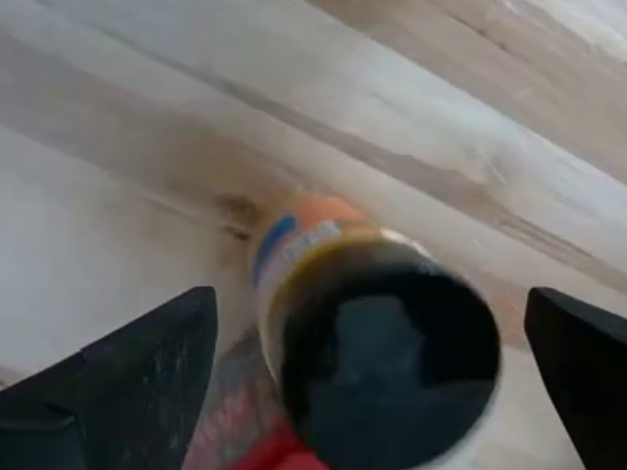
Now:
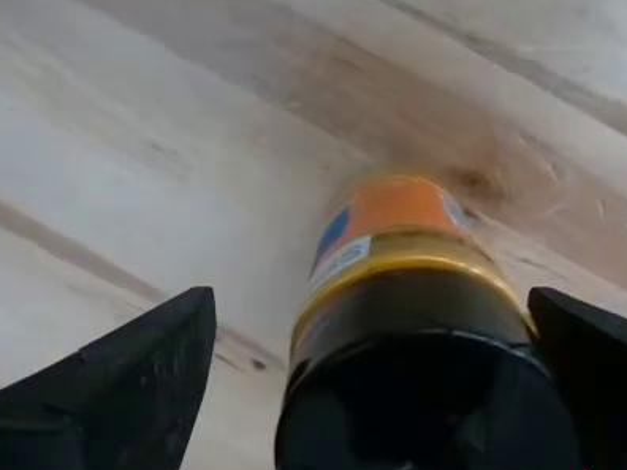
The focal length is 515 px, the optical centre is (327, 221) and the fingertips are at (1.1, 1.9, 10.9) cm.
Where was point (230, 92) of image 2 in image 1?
[8, 139]
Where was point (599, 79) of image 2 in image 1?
[335, 118]
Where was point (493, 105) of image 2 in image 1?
[254, 141]
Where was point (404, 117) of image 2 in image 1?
[178, 155]
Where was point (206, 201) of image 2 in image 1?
out of view
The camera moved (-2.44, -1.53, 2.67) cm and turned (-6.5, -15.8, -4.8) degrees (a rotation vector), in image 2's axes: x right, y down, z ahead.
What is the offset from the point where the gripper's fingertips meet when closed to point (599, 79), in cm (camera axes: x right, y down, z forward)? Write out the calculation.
Match in image 1: (335, 118)
Lens distortion: small
Corrected for the turn = (335, 118) rotated by (6.5, 15.8, 4.8) degrees = (496, 56)
Parallax in x = 496 − 599 = -103 px
Pixels from centre = 496 − 327 = 169 px
Depth = (focal length × move right − pixels from centre × move ahead) / parallax = (515 × (-2.44) − 169 × 2.67) / (-103) = (-1256.6 − 451.23) / (-103) = -1707.83 / (-103) = 16.6 cm
Right of the camera = (x − centre x) × depth / focal length = (599 − 327) × 16.6 / 515 = 8.8 cm
Down from the camera = (y − centre y) × depth / focal length = (79 − 221) × 16.6 / 515 = -4.6 cm
Offset = (right, down, depth) − fingertips = (8.8, -4.6, 16.6) − (1.1, 1.9, 10.9) = (7.7, -6.5, 5.7) cm
Between the fingers? no
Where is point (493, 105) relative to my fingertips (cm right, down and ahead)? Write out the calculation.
Match in image 1: (254, 141)
Lens distortion: small
Corrected for the turn = (254, 141) rotated by (6.5, 15.8, 4.8) degrees = (407, 79)
Parallax in x = 407 − 493 = -86 px
Pixels from centre = 407 − 327 = 80 px
Depth = (focal length × move right − pixels from centre × move ahead) / parallax = (515 × (-2.44) − 80 × 2.67) / (-86) = (-1256.6 − 213.6) / (-86) = -1470.2 / (-86) = 17.1 cm
Right of the camera = (x − centre x) × depth / focal length = (493 − 327) × 17.1 / 515 = 5.5 cm
Down from the camera = (y − centre y) × depth / focal length = (105 − 221) × 17.1 / 515 = -3.9 cm
Offset = (right, down, depth) − fingertips = (5.5, -3.9, 17.1) − (1.1, 1.9, 10.9) = (4.4, -5.8, 6.2) cm
Between the fingers? no
